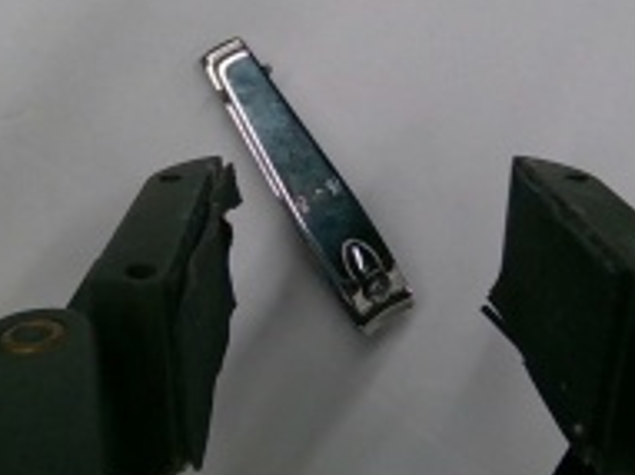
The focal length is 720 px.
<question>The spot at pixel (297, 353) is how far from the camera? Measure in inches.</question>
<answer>5.2 inches from the camera.</answer>
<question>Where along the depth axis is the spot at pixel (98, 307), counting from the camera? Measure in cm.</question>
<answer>It's about 7.4 centimeters away.</answer>
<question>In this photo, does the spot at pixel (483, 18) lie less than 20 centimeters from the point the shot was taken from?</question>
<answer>yep</answer>
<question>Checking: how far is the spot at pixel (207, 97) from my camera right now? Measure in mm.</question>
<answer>Looks like 133 millimeters.</answer>
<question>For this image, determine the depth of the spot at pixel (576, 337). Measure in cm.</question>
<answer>Looks like 8.6 centimeters.</answer>
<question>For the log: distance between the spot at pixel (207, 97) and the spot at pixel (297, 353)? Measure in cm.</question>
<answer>Approximately 5.0 centimeters.</answer>
